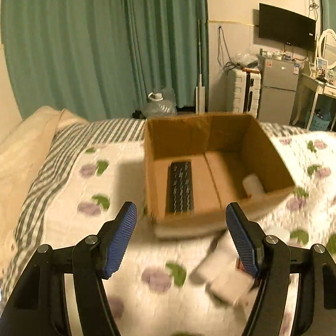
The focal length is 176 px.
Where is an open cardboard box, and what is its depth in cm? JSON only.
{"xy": [264, 147], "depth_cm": 30.5}
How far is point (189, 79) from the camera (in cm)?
198.3
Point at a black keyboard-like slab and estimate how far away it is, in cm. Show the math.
Position in the image: (180, 186)
Opposite edges: (167, 187), (192, 186)
Span in pixels = √((192 - 167)² + (187 - 186)²) = 25 px
Real span ≈ 4.8 cm
Depth = focal length · real span / span in pixels = 176 · 4.8 / 25 = 33.8 cm
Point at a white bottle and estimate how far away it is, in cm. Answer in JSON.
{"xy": [253, 184], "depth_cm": 31.7}
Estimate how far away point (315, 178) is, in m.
0.314
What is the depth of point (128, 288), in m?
0.205
